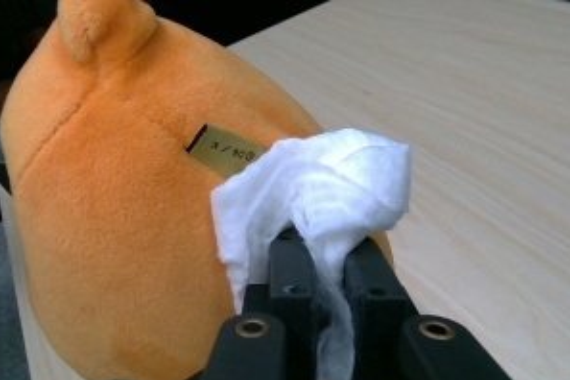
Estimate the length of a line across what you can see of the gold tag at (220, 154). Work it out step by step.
Real span ≈ 1.1 cm
Opposite edges: (212, 168), (233, 135)
Span in the image = √((233 − 212)² + (168 − 135)²) = 39 px
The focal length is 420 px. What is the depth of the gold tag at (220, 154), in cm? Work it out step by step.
Depth = focal length × real span / span in the image = 420 × 1.1 / 39 = 11.8 cm
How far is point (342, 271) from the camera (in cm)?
9.0
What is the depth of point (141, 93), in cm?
11.6
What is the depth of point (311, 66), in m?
0.455
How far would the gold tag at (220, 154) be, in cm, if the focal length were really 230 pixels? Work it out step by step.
Depth = focal length × real span / span in the image = 230 × 1.1 / 39 = 6.5 cm
